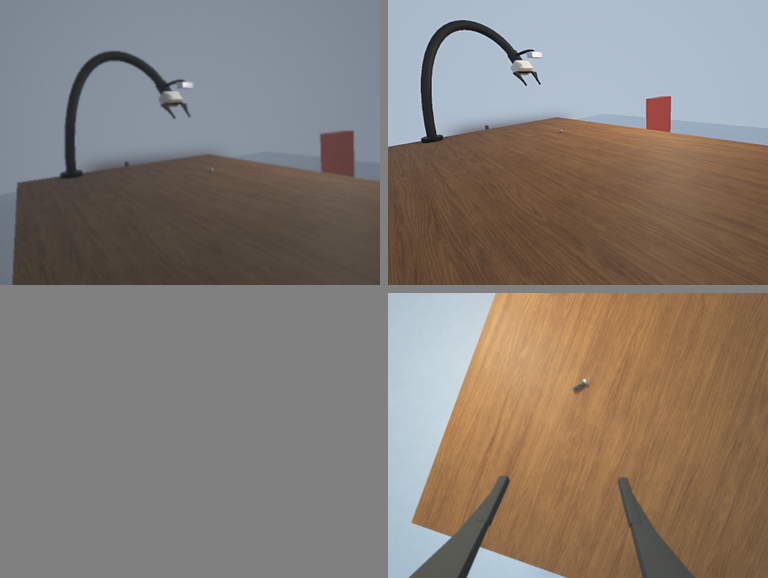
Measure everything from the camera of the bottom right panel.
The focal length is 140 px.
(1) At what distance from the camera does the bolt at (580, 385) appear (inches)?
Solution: 12.7 inches
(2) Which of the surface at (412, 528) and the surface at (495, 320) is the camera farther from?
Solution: the surface at (412, 528)
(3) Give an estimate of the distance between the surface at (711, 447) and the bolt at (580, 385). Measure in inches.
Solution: 13.4 inches
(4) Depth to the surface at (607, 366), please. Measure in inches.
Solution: 13.1 inches
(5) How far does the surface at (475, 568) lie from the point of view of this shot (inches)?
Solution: 45.1 inches
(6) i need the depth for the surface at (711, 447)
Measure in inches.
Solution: 13.2 inches
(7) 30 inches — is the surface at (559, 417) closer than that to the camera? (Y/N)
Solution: Y
